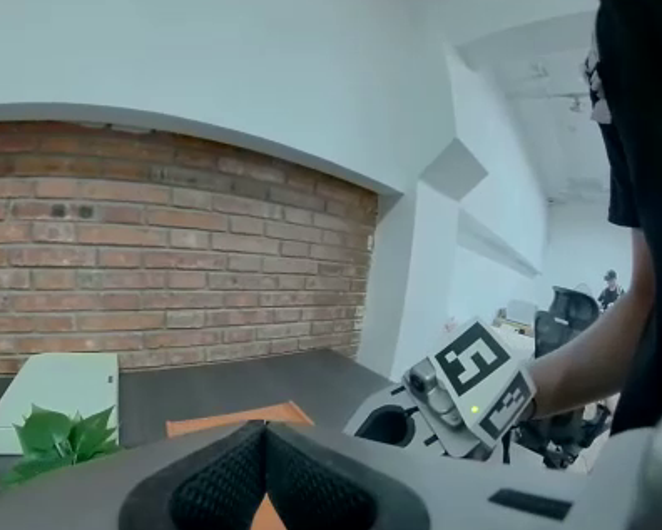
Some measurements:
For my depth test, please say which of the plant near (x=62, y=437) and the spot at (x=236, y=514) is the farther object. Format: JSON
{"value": "plant near (x=62, y=437)"}
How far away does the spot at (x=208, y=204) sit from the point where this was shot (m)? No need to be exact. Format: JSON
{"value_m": 0.69}
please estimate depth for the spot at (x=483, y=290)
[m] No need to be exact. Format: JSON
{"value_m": 2.50}
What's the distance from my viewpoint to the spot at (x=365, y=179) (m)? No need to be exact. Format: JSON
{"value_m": 0.97}
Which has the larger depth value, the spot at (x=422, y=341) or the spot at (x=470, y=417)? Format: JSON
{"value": "spot at (x=422, y=341)"}
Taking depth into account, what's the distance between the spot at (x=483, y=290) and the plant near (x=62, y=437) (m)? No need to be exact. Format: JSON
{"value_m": 3.01}
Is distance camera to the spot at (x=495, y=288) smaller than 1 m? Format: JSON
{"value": false}
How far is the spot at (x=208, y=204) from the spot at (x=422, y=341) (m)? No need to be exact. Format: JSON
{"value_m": 1.12}
